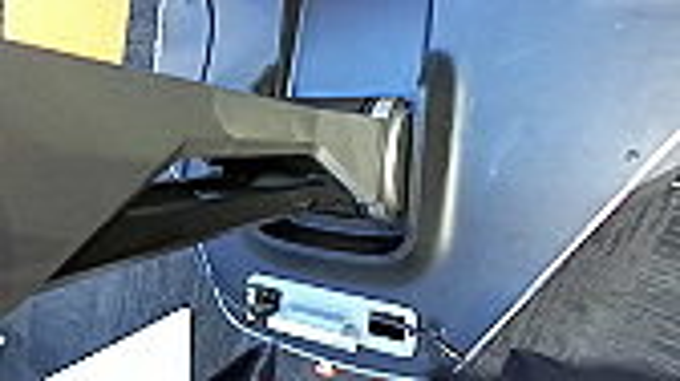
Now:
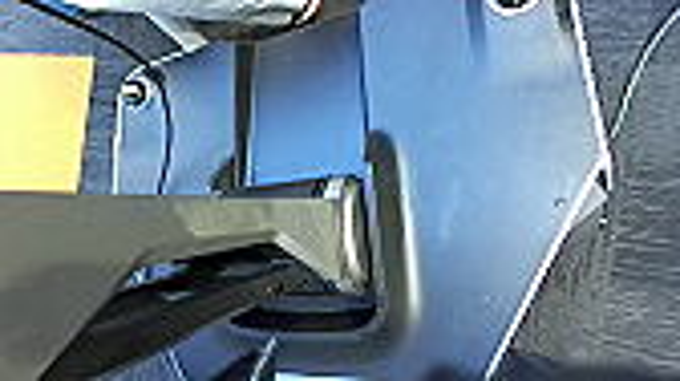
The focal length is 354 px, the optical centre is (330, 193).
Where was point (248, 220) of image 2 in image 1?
[290, 128]
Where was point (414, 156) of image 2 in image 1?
[475, 84]
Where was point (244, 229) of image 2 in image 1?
[285, 136]
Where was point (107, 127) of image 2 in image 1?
[150, 22]
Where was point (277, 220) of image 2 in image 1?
[319, 132]
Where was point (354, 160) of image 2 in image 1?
[407, 81]
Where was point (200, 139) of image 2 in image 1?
[244, 42]
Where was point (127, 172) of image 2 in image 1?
[168, 66]
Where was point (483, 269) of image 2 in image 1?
[525, 215]
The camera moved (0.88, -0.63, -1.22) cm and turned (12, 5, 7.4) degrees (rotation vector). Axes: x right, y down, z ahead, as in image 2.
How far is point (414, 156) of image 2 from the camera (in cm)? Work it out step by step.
In image 1: (475, 84)
Lens distortion: small
Corrected for the turn = (475, 84) rotated by (-12, -5, -7.4) degrees = (425, 149)
Disparity in x = 425 - 414 = 11 px
Pixels from centre = 425 - 330 = 95 px
Depth = (focal length * move right - pixels from centre * move ahead) / disparity = (354 * 0.88 - 95 * (-1.22)) / 11 = (311.52 - (-115.9)) / 11 = 427.42 / 11 = 38.9 cm
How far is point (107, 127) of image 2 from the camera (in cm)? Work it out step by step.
In image 1: (150, 22)
Lens distortion: small
Corrected for the turn = (150, 22) rotated by (-12, -5, -7.4) degrees = (108, 125)
Disparity in y = 125 - 127 = -2 px, too small to triangulate
Depth by eye: about 97.0 cm
